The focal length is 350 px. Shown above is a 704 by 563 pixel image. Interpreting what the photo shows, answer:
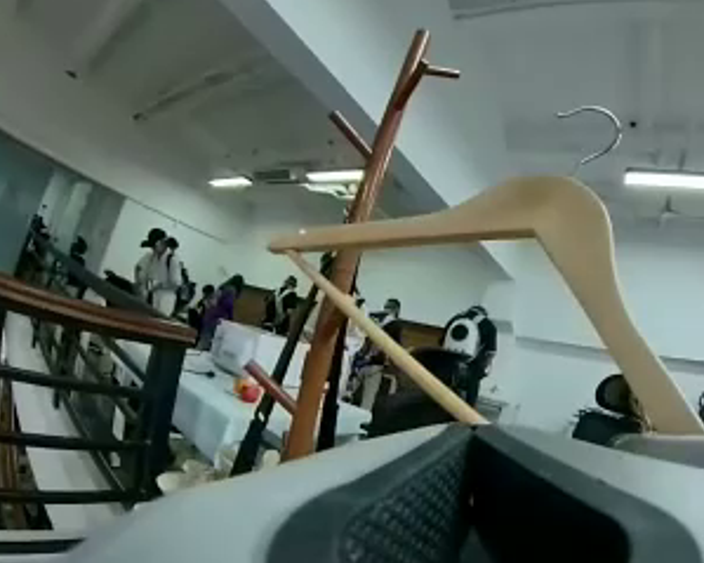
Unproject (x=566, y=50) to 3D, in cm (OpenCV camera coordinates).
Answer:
(149.5, -175.0, 199.5)

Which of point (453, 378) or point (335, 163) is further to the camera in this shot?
point (335, 163)

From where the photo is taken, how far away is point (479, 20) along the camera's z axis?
2.01 m

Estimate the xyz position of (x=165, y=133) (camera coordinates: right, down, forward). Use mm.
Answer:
(-3089, -2283, 5496)

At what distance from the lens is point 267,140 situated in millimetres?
4919

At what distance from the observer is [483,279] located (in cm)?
399.4

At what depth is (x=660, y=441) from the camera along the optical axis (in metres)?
0.10

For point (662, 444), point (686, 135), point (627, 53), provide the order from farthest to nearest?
point (686, 135) > point (627, 53) > point (662, 444)

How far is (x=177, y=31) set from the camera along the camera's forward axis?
3233mm

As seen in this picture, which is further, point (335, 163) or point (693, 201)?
point (335, 163)

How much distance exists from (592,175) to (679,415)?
398.6cm

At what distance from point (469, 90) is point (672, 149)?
203.8 cm

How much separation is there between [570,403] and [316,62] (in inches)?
144.77

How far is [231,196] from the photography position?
6.38 m

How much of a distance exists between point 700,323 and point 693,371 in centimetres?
50.1

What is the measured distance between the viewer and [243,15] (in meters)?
1.19

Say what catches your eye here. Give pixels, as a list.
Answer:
- wire hook (594, 133)

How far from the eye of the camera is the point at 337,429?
5.477 ft
